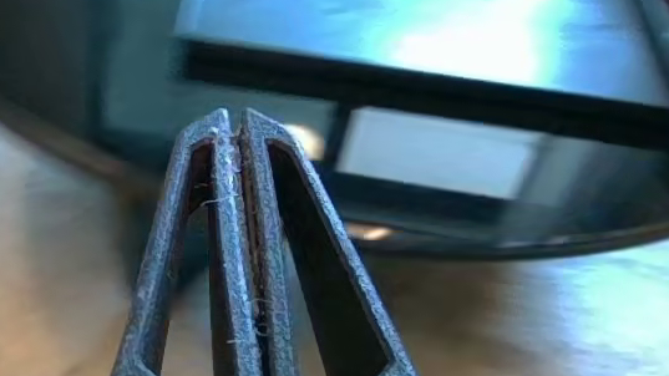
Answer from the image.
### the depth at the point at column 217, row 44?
0.566 metres

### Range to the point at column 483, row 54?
0.624 metres

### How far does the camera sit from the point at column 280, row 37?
0.595 metres

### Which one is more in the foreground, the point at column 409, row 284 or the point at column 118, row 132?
the point at column 118, row 132

